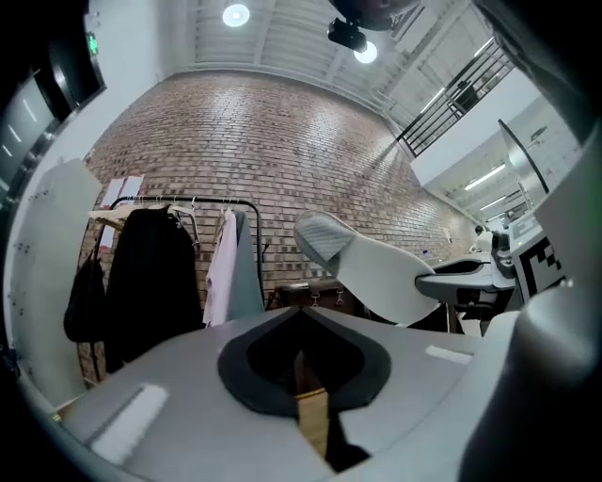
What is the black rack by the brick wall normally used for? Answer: It is normally used for hanging clothes.
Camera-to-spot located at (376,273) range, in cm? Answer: 21 cm
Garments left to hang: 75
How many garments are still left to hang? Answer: There are 75 garments left to hang.
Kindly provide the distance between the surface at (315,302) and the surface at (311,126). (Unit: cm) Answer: 215 cm
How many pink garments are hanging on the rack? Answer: One pink garment
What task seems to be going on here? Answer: No clear task is under way; the gripper appears to be idle in a room with a brick wall.
